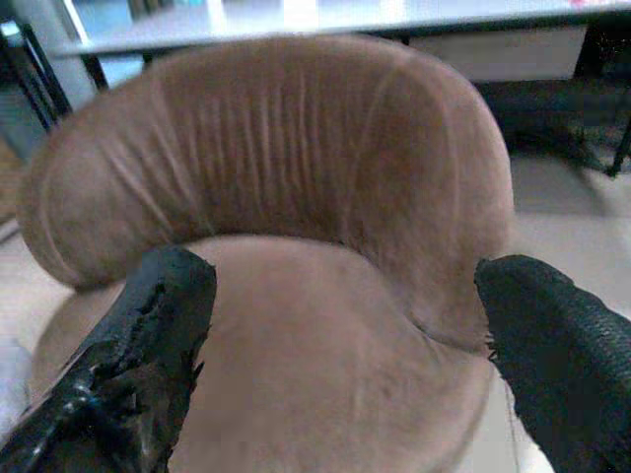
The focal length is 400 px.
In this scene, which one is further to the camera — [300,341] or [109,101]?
[109,101]

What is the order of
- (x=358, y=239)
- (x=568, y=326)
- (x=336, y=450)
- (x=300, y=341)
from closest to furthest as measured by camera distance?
1. (x=568, y=326)
2. (x=336, y=450)
3. (x=300, y=341)
4. (x=358, y=239)

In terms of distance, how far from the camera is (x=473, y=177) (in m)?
0.501

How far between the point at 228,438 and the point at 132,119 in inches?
22.80

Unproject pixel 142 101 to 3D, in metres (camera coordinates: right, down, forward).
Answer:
(-0.328, -0.248, 0.754)

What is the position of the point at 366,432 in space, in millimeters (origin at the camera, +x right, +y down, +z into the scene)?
(61, 243, 489)

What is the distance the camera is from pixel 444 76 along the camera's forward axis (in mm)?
603

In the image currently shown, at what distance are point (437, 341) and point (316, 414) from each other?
20.5 centimetres

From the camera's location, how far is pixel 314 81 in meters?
0.697

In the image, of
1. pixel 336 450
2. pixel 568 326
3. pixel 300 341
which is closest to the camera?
pixel 568 326

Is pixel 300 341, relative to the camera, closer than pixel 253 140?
Yes

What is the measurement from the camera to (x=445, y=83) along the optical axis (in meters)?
0.591

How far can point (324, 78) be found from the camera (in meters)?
0.688

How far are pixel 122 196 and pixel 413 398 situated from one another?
60.6cm

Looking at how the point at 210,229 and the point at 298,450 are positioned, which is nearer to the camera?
the point at 298,450

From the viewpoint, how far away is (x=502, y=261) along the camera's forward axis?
0.319ft

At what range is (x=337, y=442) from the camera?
18.86 inches

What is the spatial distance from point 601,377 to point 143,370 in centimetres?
7.4

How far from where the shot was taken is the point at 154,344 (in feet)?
0.225

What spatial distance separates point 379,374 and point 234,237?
0.432 meters

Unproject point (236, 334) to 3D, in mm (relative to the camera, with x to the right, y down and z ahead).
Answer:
(-121, 152, 603)

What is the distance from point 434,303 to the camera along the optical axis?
545mm

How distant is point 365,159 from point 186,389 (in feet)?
2.013
